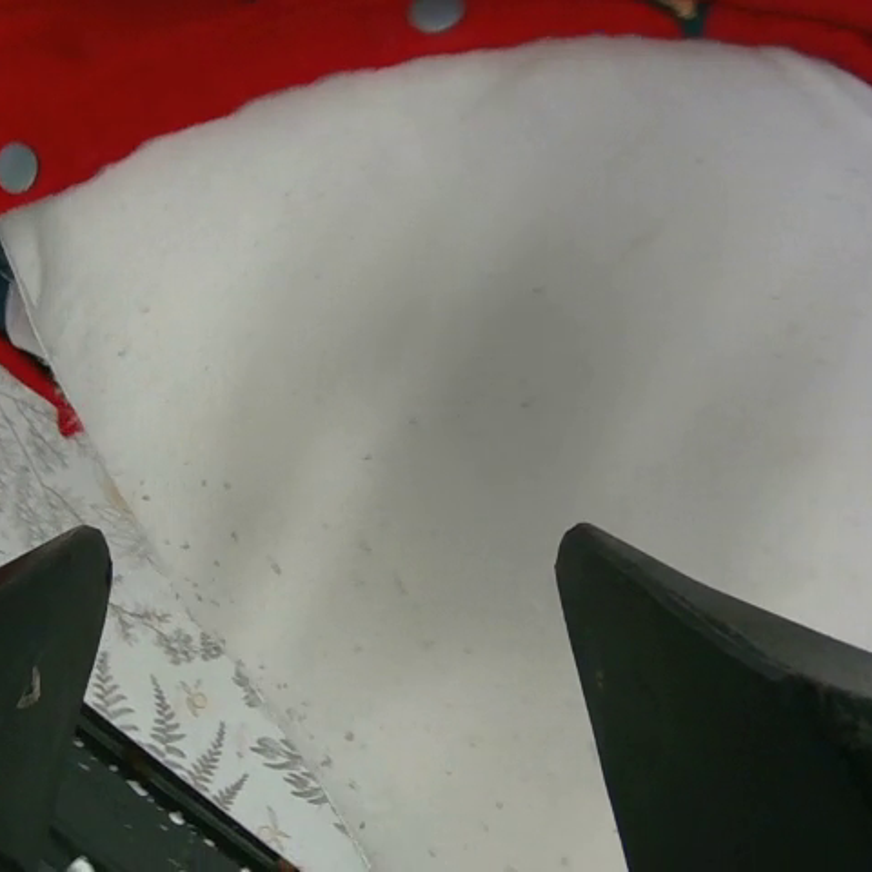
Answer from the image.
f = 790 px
Question: Which half of the frame is the worse place to drop a tool that must not touch the red hem near <284, 75>, right or left?
Answer: Left

Question: If a marble started at the red hem near <284, 75> and rolled straight toward the left edge of the photo, would it cross the photo's centre line?
Answer: No

